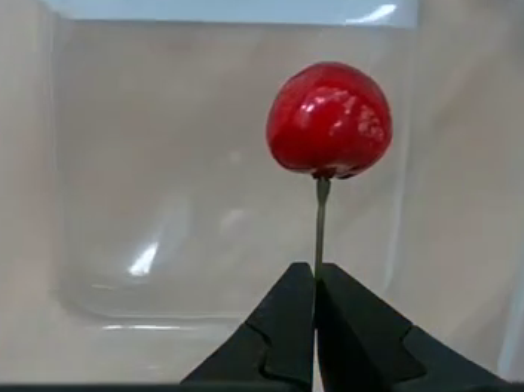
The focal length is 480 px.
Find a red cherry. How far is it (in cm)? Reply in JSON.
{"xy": [328, 132], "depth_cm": 10.4}
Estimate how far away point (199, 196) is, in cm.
17.2
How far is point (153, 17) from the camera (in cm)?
15.5
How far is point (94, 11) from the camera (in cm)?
15.3
